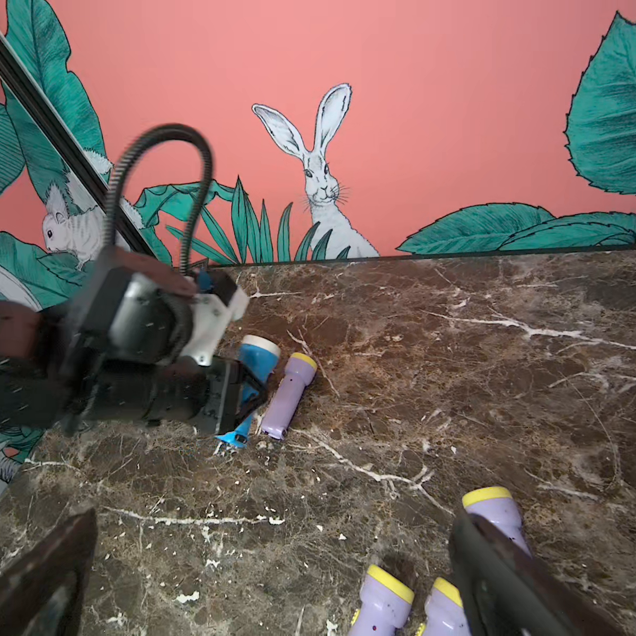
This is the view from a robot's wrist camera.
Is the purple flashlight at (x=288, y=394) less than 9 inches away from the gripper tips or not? No.
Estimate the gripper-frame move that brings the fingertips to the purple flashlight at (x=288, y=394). Right by 0.8 inches; down by 8.9 inches; forward by 14.3 inches.
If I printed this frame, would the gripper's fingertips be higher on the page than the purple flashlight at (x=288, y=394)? No.
